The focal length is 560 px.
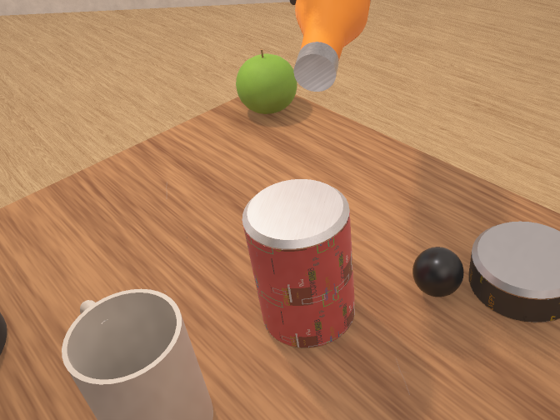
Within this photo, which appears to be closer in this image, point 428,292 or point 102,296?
point 428,292

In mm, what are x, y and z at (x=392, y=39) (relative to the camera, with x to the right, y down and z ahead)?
(545, -822, 2689)

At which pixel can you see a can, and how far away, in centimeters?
[527,272], 41.1 centimeters

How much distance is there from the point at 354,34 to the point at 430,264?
191 millimetres

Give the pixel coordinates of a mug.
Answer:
(128, 348)

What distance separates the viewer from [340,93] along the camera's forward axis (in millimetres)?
2322

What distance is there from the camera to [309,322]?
40.3 cm

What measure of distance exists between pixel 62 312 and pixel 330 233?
262 millimetres

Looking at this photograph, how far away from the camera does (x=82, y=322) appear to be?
13.74 inches

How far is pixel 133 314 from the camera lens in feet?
1.22

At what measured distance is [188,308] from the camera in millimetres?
473

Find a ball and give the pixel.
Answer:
(437, 272)

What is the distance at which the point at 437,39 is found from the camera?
263.2 cm

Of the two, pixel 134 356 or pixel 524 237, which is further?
pixel 524 237

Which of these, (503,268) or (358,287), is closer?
(503,268)

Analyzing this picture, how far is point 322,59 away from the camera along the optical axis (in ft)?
1.26

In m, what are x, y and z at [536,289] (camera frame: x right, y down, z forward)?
(0.185, 0.057, 0.397)

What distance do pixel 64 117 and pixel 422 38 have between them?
1669 millimetres

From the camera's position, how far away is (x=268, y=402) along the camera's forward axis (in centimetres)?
39.4

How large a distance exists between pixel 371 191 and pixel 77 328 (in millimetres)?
321
